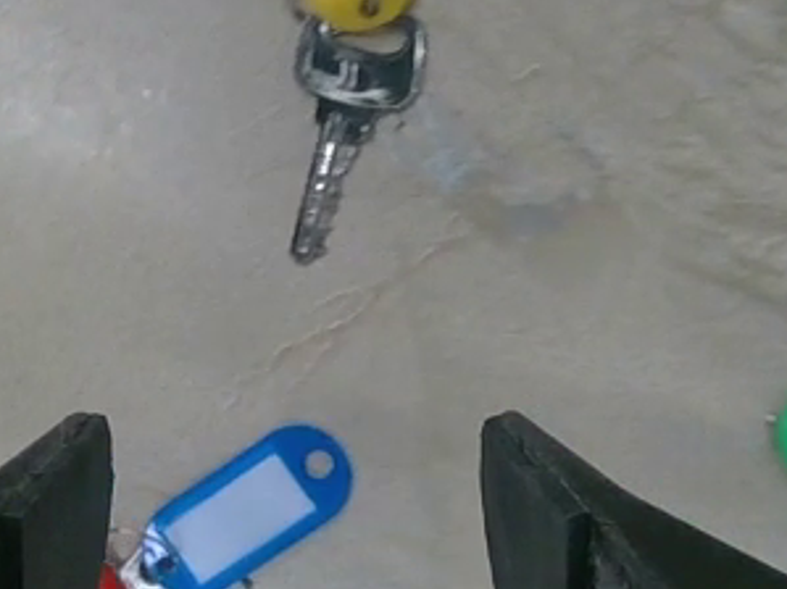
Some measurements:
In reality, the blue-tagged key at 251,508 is 0.022 m wide.
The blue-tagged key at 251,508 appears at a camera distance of 0.217 m.
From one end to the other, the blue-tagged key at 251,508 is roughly 0.049 m.
